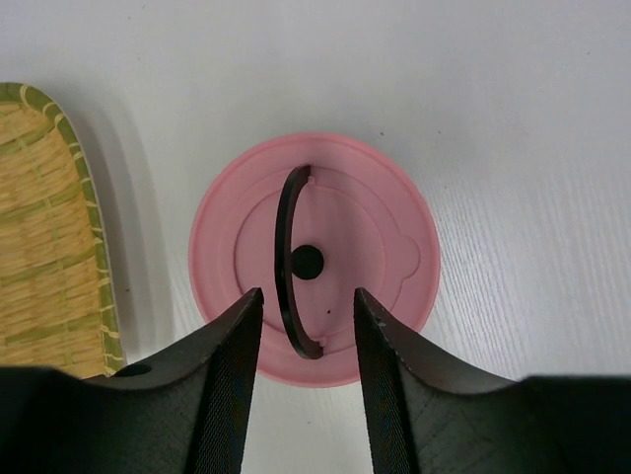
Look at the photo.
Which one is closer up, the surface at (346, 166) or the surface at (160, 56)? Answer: The surface at (346, 166).
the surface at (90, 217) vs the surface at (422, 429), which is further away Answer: The surface at (90, 217).
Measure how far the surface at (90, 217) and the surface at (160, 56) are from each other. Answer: 12.1 centimeters.
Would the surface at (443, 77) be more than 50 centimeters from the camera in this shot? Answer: No.
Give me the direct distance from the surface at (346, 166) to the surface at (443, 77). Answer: 11.0 centimeters.
